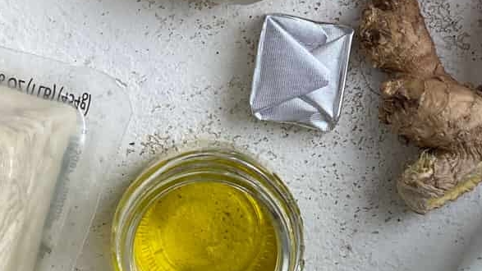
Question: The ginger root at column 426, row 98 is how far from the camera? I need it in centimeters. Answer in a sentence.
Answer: The ginger root at column 426, row 98 lies at roughly 42.8 cm from the camera.

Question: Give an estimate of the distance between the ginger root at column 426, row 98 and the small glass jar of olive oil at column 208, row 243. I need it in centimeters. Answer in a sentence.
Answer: The direct distance between the ginger root at column 426, row 98 and the small glass jar of olive oil at column 208, row 243 works out to 7.5 cm.

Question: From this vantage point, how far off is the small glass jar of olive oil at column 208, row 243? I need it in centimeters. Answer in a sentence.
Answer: The distance from the camera to the small glass jar of olive oil at column 208, row 243 is 43.9 cm.

